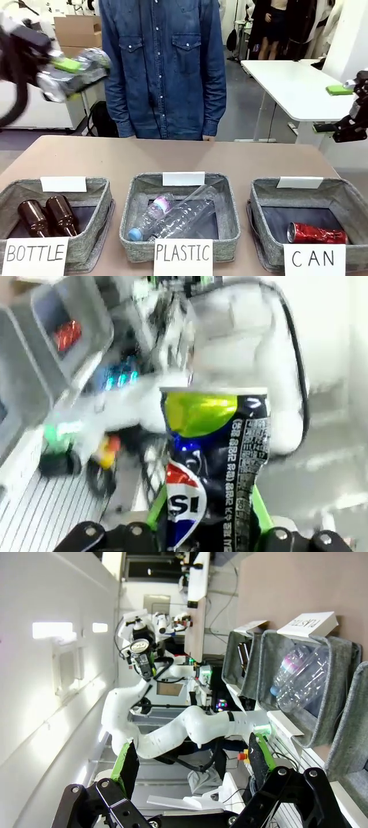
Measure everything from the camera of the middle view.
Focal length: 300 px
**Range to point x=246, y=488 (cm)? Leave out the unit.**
12.3

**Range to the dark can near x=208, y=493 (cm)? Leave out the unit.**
12.3

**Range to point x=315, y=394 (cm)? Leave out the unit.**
315.7

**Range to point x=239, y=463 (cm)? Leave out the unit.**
12.2

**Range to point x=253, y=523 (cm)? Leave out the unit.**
12.1

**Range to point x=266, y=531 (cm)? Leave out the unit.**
11.1

